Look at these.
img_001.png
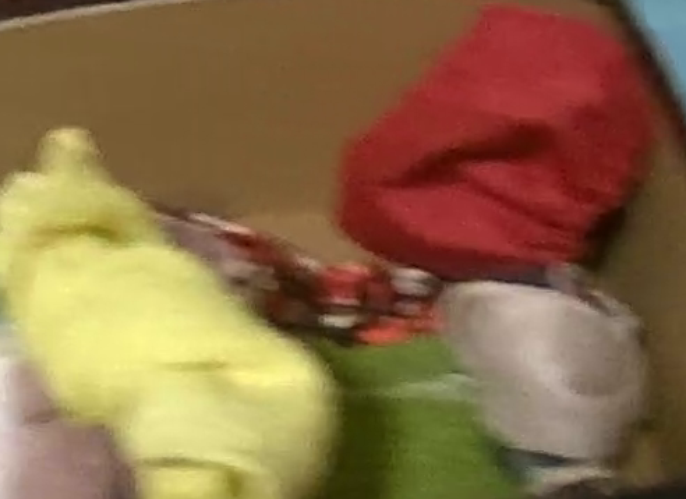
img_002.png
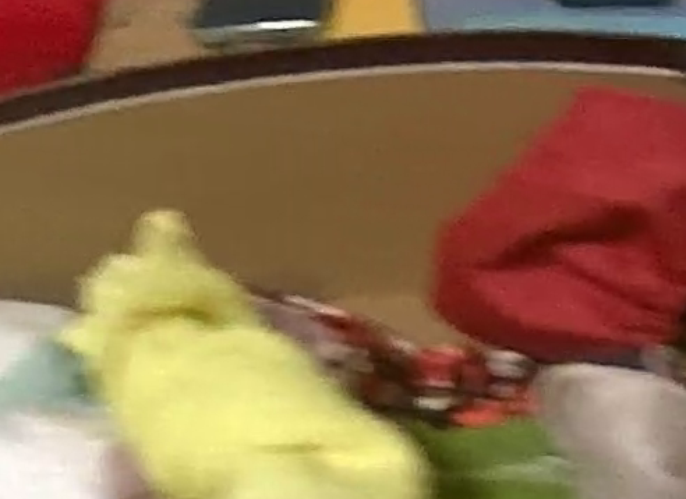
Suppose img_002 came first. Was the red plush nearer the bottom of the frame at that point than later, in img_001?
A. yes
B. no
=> A.
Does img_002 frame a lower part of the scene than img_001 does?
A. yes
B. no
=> B.
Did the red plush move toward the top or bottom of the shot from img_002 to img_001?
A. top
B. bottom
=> A.
